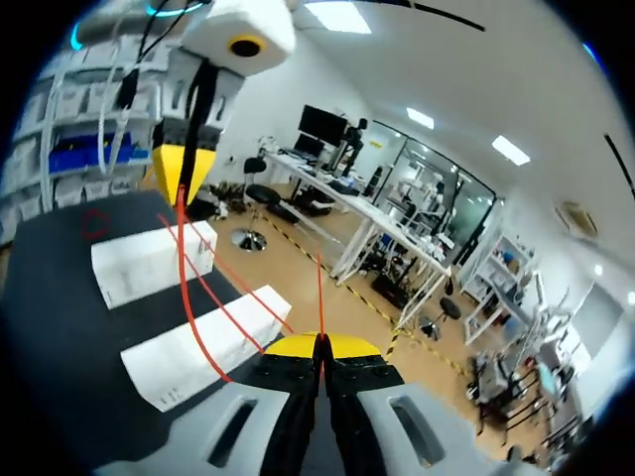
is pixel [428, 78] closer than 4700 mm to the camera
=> Yes
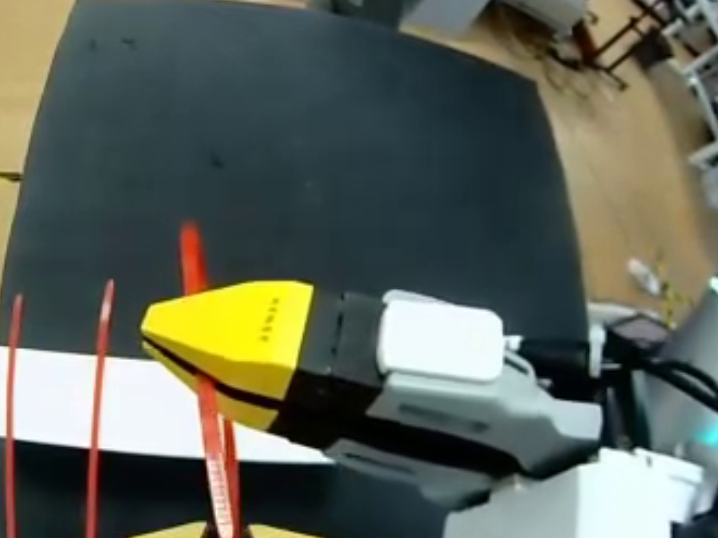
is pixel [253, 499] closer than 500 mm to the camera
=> Yes
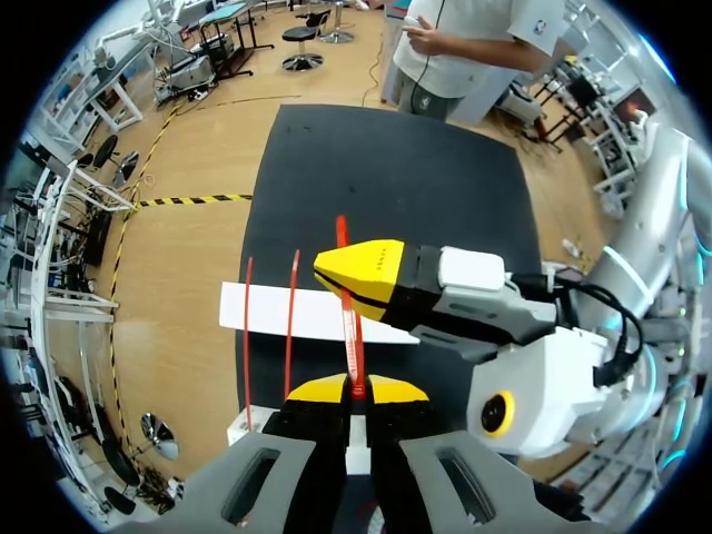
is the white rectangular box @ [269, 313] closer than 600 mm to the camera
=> Yes
